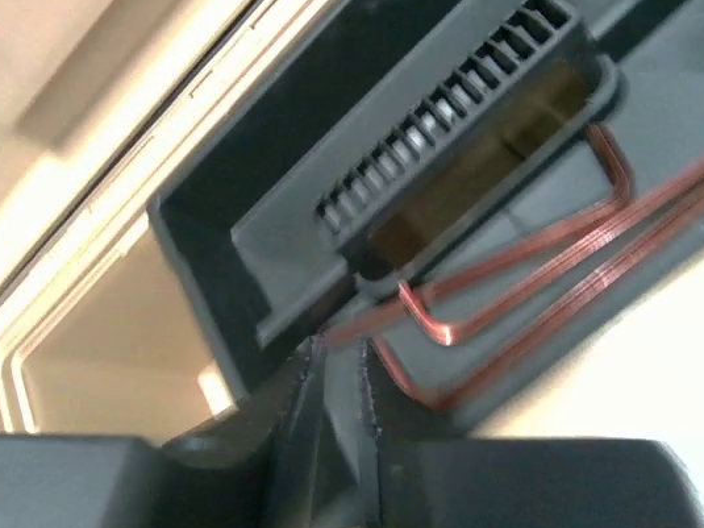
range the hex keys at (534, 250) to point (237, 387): 13.7 cm
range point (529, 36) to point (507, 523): 20.4 cm
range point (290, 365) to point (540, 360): 8.4 cm
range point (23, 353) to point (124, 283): 7.9 cm
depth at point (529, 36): 19.7 cm
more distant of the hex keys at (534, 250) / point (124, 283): Point (124, 283)
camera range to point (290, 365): 11.9 cm
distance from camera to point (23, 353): 32.2 cm
